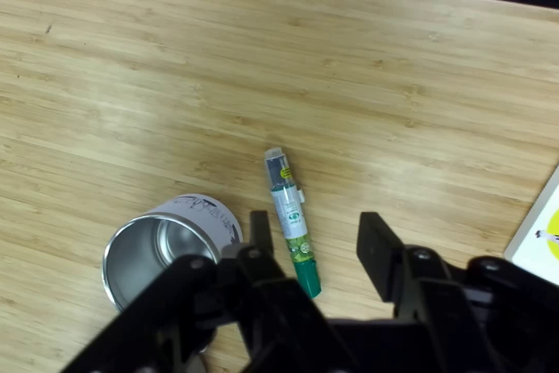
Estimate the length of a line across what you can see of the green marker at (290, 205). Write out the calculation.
Actual size ~ 12.8 cm
Opposite edges: (273, 148), (317, 294)
Size in the image = sqrt((317 - 273)**2 + (294 - 148)**2) = 152 px
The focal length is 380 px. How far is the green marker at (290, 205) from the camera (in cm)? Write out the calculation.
Distance from the camera = focal length * actual size / size in the image = 380 * 12.8 / 152 = 32.0 cm
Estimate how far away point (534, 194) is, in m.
0.29
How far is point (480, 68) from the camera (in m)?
0.29
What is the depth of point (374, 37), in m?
0.30
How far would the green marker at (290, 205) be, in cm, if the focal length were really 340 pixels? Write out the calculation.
Distance from the camera = focal length * actual size / size in the image = 340 * 12.8 / 152 = 28.6 cm
